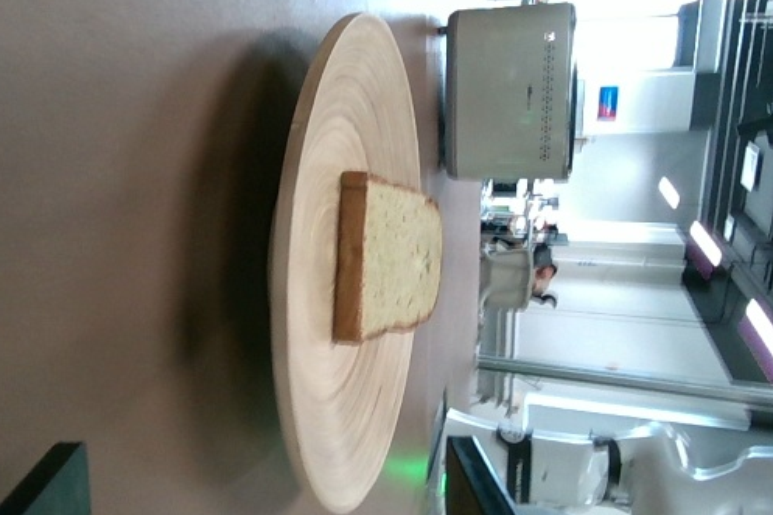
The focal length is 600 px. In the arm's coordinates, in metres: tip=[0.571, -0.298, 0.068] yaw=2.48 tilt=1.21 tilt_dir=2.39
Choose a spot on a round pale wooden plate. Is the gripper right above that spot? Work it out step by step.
Round pale wooden plate: at (339, 391)
Where the gripper would land: (59, 408)
Offset right in the image ≈ 0.221 m
Offset up in the image ≈ -0.090 m (measured in the arm's xy plane; from this camera angle, the point appears above the landing spot)
Image right, in the arm's axes = (cos(yaw), sin(yaw)) = (cos(2.48), sin(2.48)) = (-0.789, 0.614)
Image up, in the arm's axes = (-sin(yaw), cos(yaw)) = (-0.614, -0.789)
Move = offset right × image right + offset up × image up = 0.221 × (-0.789, 0.614) + (-0.090) × (-0.614, -0.789) = (-0.119, 0.207) m
Goal = tip + move = (0.571, -0.298) + (-0.119, 0.207) = (0.452, -0.091) m
Distance to move = √((-0.119)² + 0.207²) = 0.239 m
Lined up (within 0.02 m)? 0.239 ≥ 0.02, so no
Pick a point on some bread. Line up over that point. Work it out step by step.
Bread: at (388, 277)
Where the gripper would land: (59, 408)
Offset right in the image ≈ 0.271 m
Offset up in the image ≈ -0.023 m (measured in the arm's xy plane; from this camera angle, the point appears above the landing spot)
Image right, in the arm's axes = (cos(yaw), sin(yaw)) = (cos(2.48), sin(2.48)) = (-0.789, 0.614)
Image up, in the arm's axes = (-sin(yaw), cos(yaw)) = (-0.614, -0.789)
Move = offset right × image right + offset up × image up = 0.271 × (-0.789, 0.614) + (-0.023) × (-0.614, -0.789) = (-0.200, 0.185) m
Goal = tip + move = (0.571, -0.298) + (-0.200, 0.185) = (0.371, -0.113) m
Distance to move = √((-0.200)² + 0.185²) = 0.272 m
Lined up before moving (within 0.02 m)? 0.272 ≥ 0.02, so no
